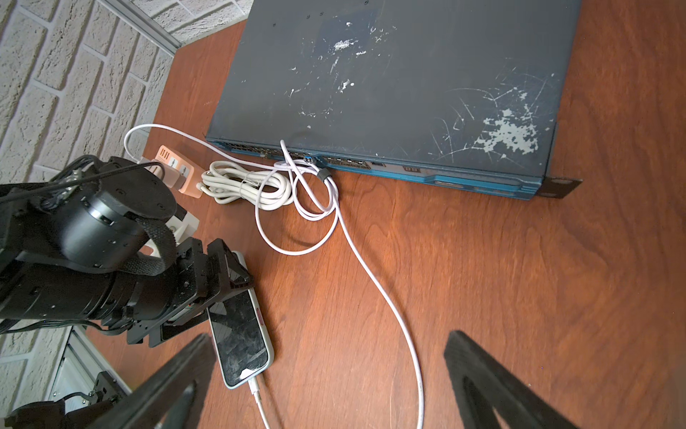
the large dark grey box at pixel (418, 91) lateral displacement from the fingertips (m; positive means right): 0.083
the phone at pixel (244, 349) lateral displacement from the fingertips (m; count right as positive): -0.109
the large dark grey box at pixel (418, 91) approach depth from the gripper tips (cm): 19.9
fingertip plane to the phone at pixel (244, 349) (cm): 12.9
